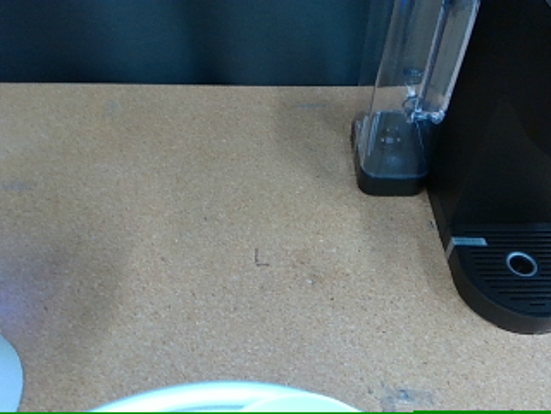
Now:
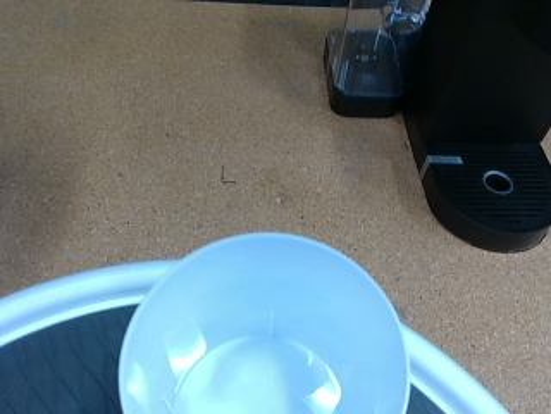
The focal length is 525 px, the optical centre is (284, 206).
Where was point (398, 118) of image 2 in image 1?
[423, 195]
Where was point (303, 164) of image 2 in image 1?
[333, 245]
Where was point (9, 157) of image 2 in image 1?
[63, 244]
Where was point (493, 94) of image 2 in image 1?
[512, 181]
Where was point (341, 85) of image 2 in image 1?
[368, 167]
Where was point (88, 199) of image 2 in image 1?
[134, 283]
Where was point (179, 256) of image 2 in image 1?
[217, 340]
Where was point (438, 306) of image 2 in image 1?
[465, 390]
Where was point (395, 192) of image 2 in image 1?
[421, 272]
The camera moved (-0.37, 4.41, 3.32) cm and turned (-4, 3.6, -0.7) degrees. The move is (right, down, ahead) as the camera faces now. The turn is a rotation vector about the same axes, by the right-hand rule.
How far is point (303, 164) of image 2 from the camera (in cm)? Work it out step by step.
Match in image 1: (333, 245)
Lens distortion: small
Without the rotation = (333, 245) rotated by (4, -3.6, 0.7) degrees = (300, 209)
Parallax in y = 209 - 164 = 45 px
Pixels from centre = 209 - 206 = 3 px
Depth = (focal length * move down - pixels from centre * move ahead) / parallax = (525 * 4.41 - 3 * 3.32) / 45 = (2315.25 - 9.96) / 45 = 2305.29 / 45 = 51.2 cm
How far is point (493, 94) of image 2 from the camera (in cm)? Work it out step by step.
Match in image 1: (512, 181)
Lens distortion: small
Without the rotation = (512, 181) rotated by (4, -3.6, 0.7) degrees = (475, 148)
Parallax in y = 148 - 94 = 54 px
Pixels from centre = 148 - 206 = -58 px
Depth = (focal length * move down - pixels from centre * move ahead) / parallax = (525 * 4.41 - (-58) * 3.32) / 54 = (2315.25 - (-192.56)) / 54 = 2507.81 / 54 = 46.4 cm
